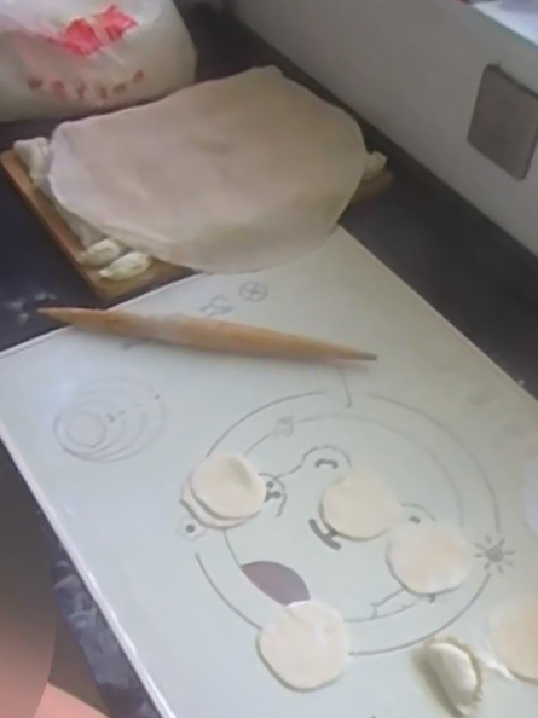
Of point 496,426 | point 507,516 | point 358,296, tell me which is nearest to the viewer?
point 507,516

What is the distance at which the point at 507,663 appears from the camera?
1.880 ft

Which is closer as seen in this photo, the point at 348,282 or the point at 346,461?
the point at 346,461

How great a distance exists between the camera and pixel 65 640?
23.88 inches

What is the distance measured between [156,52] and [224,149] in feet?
0.414

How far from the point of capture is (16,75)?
943mm

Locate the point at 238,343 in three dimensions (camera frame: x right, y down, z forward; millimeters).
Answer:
(-30, -14, 792)

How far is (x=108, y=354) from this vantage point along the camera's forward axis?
0.783 meters

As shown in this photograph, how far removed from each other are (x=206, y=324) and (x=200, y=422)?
4.48 inches

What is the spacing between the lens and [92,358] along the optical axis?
0.783m

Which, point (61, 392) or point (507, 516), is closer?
point (507, 516)

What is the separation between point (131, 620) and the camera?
603mm

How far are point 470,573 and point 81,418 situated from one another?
36.9cm

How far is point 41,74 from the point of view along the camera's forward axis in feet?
3.051

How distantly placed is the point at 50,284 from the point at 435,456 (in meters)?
0.440

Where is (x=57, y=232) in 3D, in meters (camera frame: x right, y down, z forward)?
(-0.221, -0.131, 0.856)

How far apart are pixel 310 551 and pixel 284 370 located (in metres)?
0.197

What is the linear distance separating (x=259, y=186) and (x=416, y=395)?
330 millimetres

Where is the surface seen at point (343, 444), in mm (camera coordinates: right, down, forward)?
(67, 77, 708)

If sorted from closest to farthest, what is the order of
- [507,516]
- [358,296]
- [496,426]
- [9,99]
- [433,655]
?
[433,655] < [507,516] < [496,426] < [358,296] < [9,99]

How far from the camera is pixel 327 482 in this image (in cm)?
68.3

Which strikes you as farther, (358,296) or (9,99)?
(9,99)

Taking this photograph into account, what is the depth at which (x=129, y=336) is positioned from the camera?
0.793m
